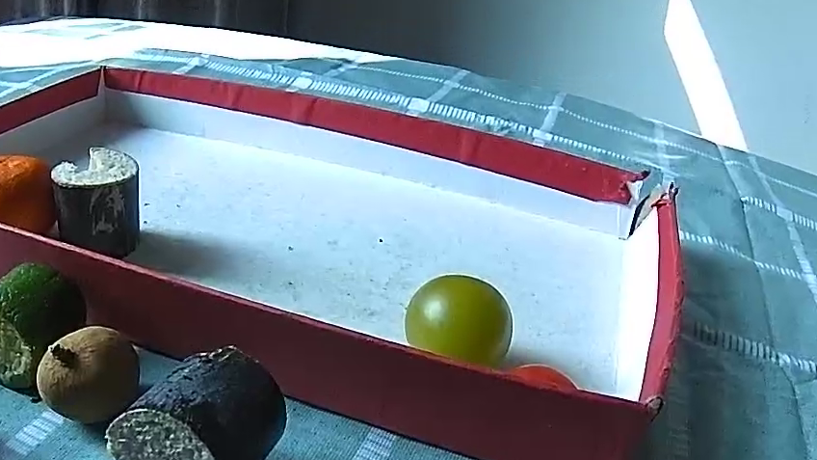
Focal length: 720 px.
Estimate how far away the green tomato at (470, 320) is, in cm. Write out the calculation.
Actual span ≈ 3.3 cm
Endpoints: (409, 301), (512, 333)
Span in the image = √((512 − 409)² + (333 − 301)²) = 108 px
Depth = focal length × actual span / span in the image = 720 × 3.3 / 108 = 22.0 cm
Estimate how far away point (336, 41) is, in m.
1.29
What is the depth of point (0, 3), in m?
0.88
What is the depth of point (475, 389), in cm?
18.6
